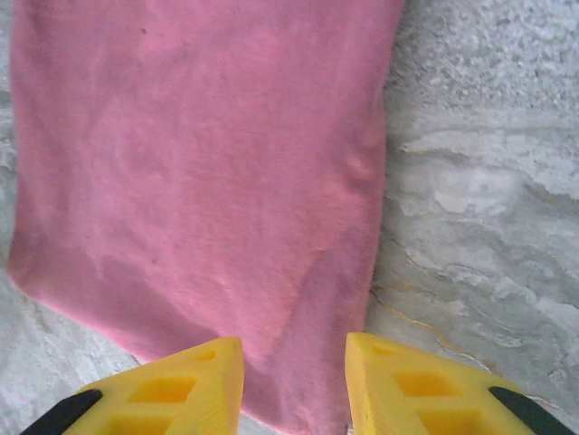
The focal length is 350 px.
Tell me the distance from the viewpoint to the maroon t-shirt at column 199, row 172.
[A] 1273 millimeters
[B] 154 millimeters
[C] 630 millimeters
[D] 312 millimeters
[B]
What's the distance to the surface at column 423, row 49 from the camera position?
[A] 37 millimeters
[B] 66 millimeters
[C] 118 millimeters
[C]
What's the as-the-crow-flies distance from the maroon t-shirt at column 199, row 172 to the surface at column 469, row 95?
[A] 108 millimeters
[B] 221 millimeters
[A]
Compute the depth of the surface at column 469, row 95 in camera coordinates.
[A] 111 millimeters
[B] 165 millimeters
[A]
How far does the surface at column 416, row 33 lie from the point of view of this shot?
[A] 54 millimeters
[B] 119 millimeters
[B]
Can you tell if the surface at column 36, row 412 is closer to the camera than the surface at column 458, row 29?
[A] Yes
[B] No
[B]
